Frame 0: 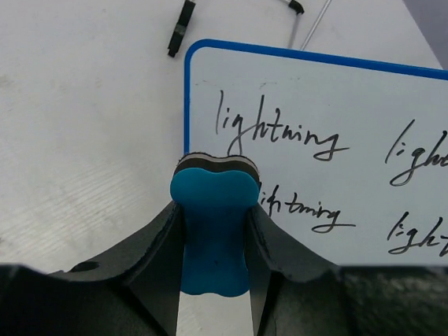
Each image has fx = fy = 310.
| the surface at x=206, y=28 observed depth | 406 mm. |
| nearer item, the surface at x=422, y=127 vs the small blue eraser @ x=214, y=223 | The small blue eraser @ x=214, y=223. |
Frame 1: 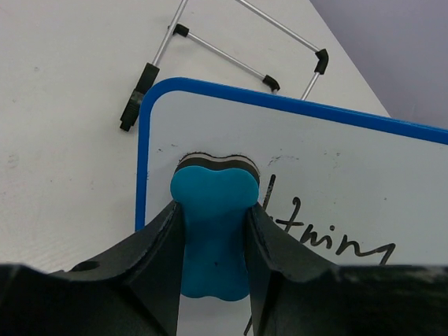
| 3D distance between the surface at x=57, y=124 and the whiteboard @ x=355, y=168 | 241 mm. |
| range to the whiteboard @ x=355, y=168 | 154 mm. |
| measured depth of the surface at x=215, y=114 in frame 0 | 257 mm. |
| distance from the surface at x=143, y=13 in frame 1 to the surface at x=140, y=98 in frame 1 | 151 mm. |
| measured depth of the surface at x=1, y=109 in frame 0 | 314 mm. |
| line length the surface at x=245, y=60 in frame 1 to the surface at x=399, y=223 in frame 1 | 312 mm. |
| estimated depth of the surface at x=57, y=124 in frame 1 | 267 mm. |
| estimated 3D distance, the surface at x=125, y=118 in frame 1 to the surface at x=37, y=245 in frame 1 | 123 mm. |
